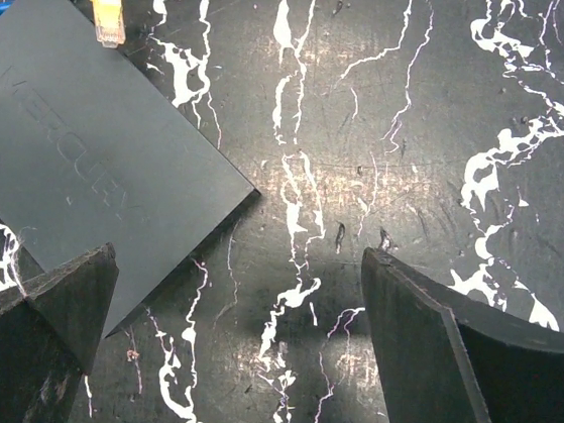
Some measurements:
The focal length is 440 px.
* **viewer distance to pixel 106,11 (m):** 0.189
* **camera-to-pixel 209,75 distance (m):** 0.229
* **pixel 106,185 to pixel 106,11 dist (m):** 0.078
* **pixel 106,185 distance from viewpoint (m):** 0.202
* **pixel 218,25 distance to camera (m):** 0.231
